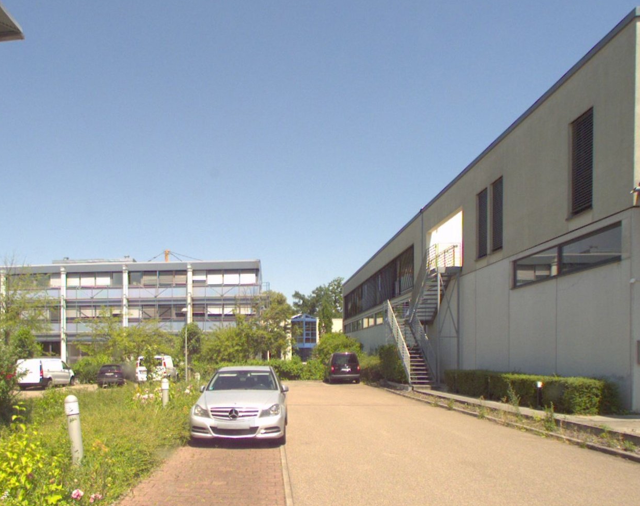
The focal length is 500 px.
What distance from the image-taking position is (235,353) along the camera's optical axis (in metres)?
33.7

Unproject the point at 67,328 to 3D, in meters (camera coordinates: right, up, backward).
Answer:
(-23.46, -6.43, -42.98)

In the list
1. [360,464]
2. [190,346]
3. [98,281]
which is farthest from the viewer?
[98,281]

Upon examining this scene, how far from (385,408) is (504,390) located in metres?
3.49

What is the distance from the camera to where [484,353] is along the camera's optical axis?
2115cm

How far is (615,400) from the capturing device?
12.9m

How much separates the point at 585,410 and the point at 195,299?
36.3 m

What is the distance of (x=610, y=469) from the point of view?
7.63 meters

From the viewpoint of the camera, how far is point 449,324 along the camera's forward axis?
25.2 m

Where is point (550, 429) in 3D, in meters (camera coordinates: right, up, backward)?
(4.60, -3.61, -11.04)

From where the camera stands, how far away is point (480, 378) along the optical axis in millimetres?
18074

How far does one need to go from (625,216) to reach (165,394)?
1188 cm

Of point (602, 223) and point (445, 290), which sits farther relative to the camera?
point (445, 290)

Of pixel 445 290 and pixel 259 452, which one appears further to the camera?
pixel 445 290

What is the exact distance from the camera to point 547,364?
16647 millimetres

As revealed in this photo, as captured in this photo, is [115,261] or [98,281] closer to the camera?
[98,281]

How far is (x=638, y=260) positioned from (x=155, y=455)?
11928 mm

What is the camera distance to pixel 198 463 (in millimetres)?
7023

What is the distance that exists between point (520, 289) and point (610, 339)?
4861 millimetres

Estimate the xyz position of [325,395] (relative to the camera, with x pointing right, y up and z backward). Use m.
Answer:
(0.22, -6.15, -22.17)

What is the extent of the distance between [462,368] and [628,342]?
10.2 meters

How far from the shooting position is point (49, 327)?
141 ft

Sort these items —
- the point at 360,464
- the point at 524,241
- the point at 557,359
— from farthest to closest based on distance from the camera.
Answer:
the point at 524,241 > the point at 557,359 > the point at 360,464
